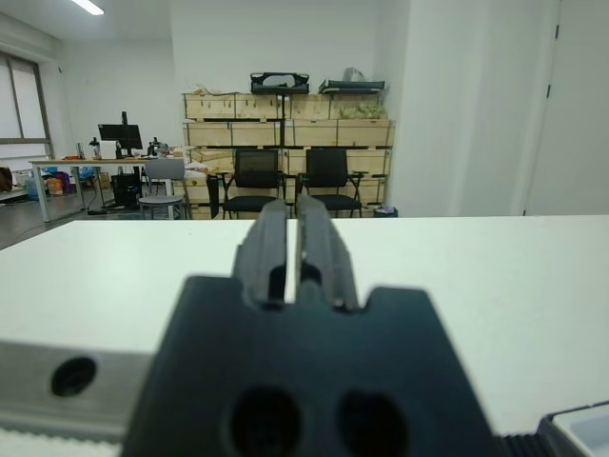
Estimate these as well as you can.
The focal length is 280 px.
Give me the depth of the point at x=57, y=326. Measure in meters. 0.291 meters
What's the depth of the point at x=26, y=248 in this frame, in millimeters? 507 millimeters
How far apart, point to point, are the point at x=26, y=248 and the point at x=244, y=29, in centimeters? 347.3 centimeters
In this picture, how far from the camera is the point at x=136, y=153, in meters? 3.421 meters
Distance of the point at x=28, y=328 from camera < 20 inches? yes
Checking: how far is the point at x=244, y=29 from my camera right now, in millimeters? 3129 millimeters
